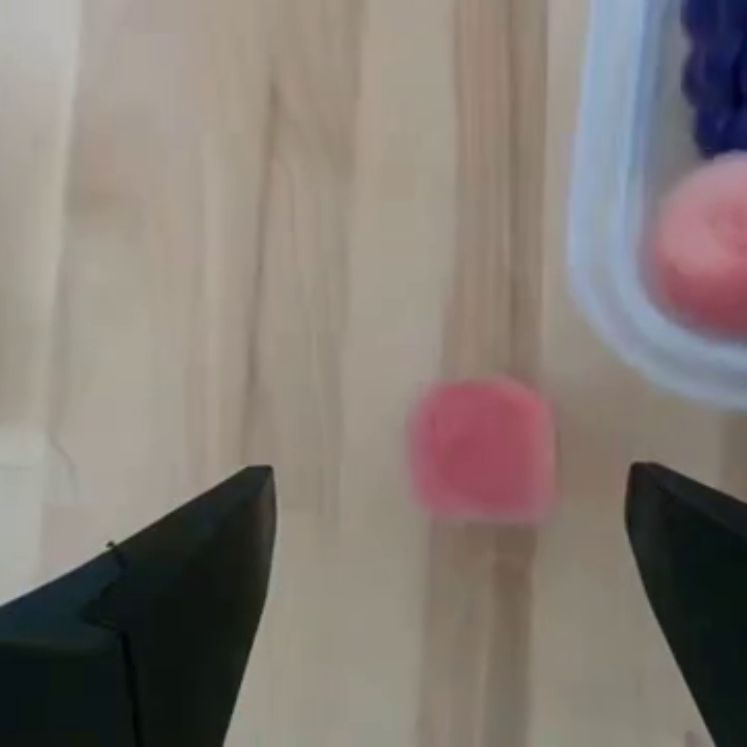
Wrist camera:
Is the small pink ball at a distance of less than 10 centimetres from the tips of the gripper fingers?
yes
